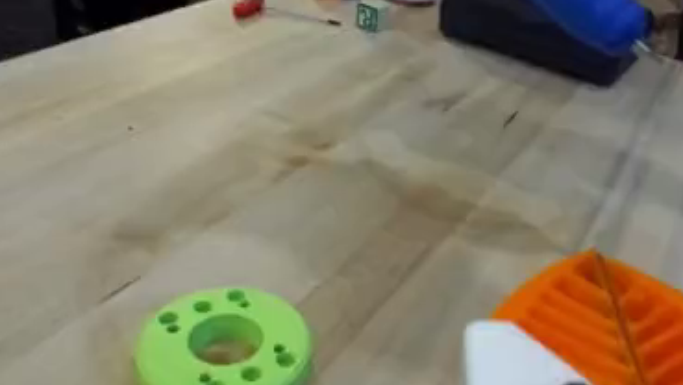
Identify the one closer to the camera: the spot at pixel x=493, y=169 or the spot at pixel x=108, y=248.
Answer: spot at pixel x=108, y=248
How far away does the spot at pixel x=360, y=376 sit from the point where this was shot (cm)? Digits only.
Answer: 37.1
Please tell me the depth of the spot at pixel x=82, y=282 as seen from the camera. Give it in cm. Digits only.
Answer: 42.5
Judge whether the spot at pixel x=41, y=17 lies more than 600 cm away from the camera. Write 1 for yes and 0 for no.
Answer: 0
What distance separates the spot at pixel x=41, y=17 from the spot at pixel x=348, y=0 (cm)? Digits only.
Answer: 262.3
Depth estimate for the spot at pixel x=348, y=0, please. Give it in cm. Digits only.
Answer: 93.5
